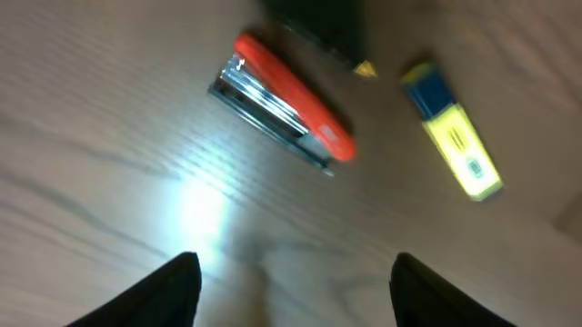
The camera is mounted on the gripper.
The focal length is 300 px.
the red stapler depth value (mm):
182
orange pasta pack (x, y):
Orange pasta pack not found
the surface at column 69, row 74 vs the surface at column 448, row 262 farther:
surface at column 448, row 262
